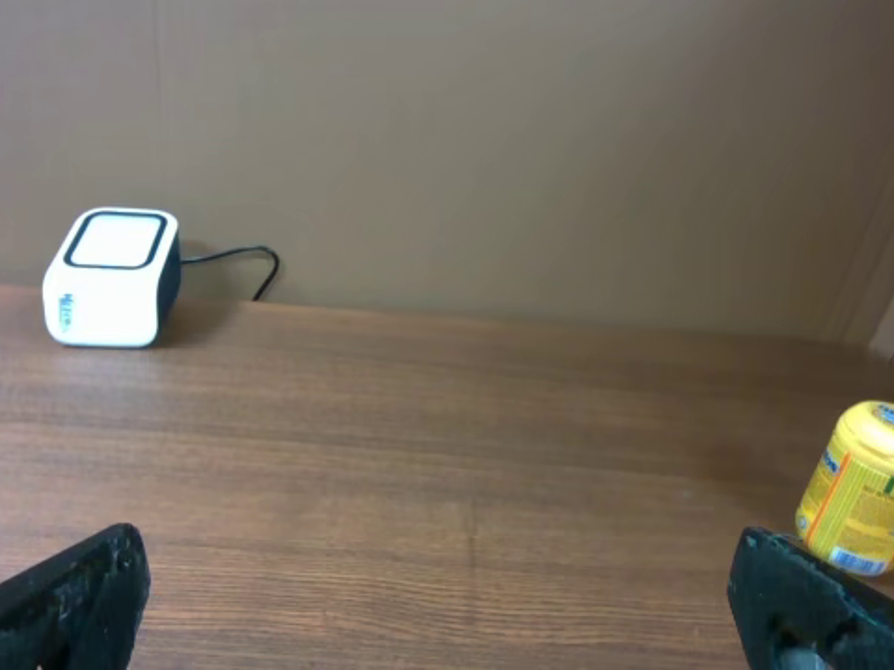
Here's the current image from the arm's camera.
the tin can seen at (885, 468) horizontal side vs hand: Right
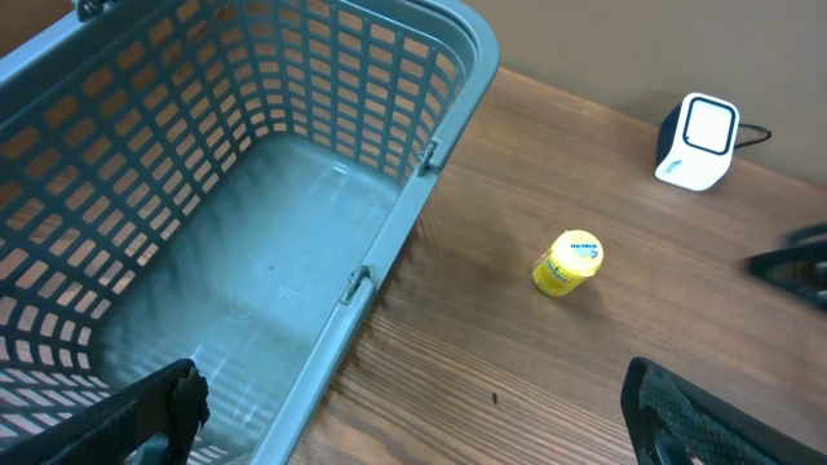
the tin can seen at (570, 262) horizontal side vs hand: Right
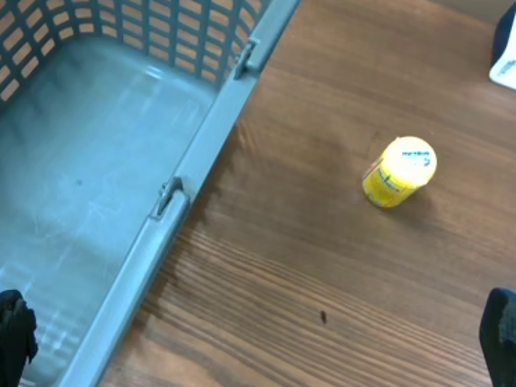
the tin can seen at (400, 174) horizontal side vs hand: Right
